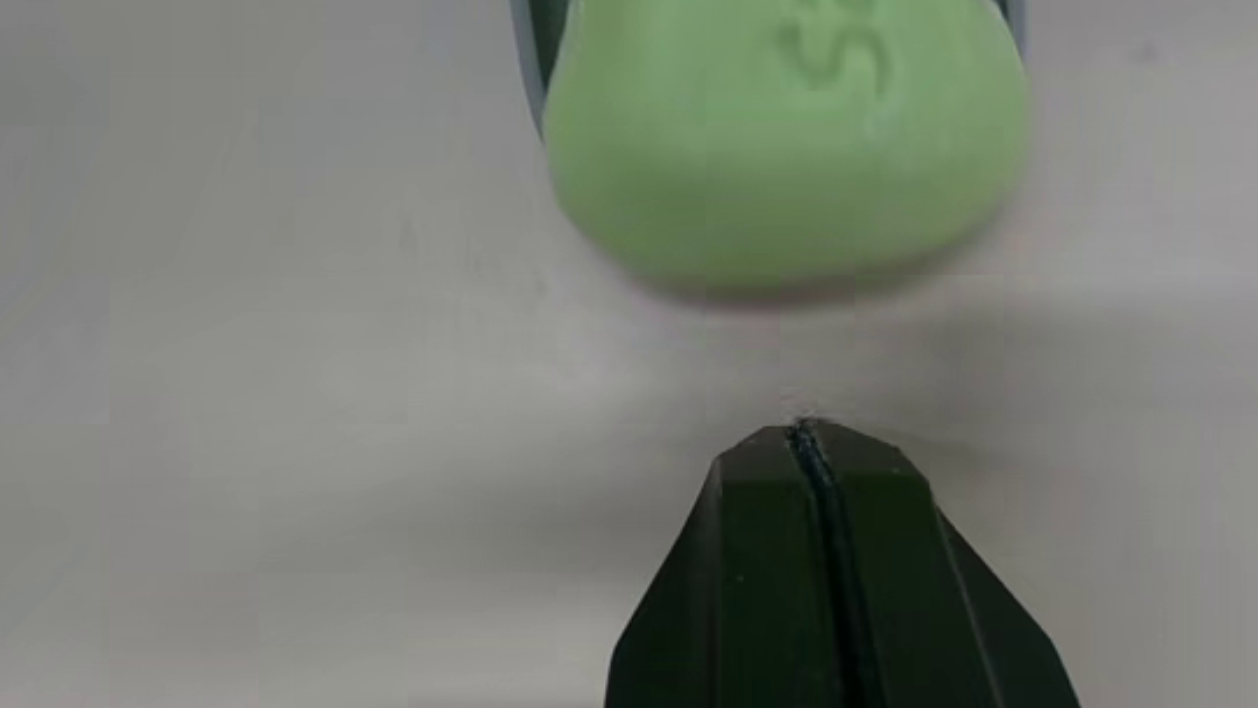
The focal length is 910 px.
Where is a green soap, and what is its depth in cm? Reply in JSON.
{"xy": [786, 101], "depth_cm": 8.0}
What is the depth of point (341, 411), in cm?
10.9
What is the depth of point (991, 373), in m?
0.106
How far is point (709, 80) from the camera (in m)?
0.082
